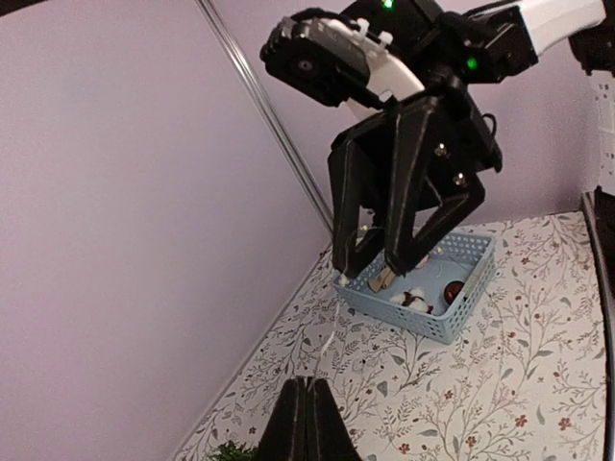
Tell me: the spot at pixel (x=119, y=258) or the spot at pixel (x=332, y=428), which is nearer the camera?
[a] the spot at pixel (x=119, y=258)
[b] the spot at pixel (x=332, y=428)
-> b
Tell me the distance between the spot at pixel (x=136, y=126) and the spot at pixel (x=400, y=187).
[a] 40 cm
[b] 64 cm
[c] 25 cm
-> b
whats closer to the camera the spot at pixel (x=400, y=187) or the spot at pixel (x=136, y=126)
[a] the spot at pixel (x=400, y=187)
[b] the spot at pixel (x=136, y=126)
-> a
distance camera the spot at pixel (x=130, y=246)
[a] 58 cm
[b] 28 cm
-> a
